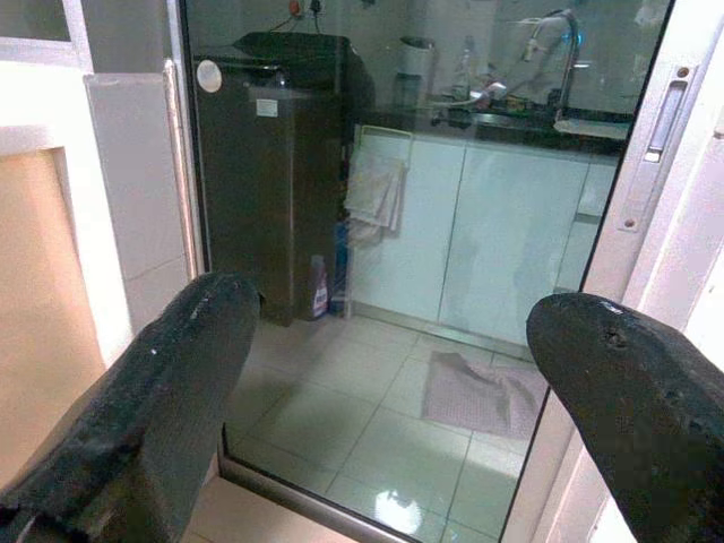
dist pixel (648,194) to pixel (656,267), in inches? Format: JSON
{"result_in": 2.9}

What is the distance between pixel (638,441) and pixel (128,191), measured point to point, in inches? Format: JSON
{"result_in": 28.1}

What distance separates pixel (65,261) from the camera, in inches? Format: JSON
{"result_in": 25.8}

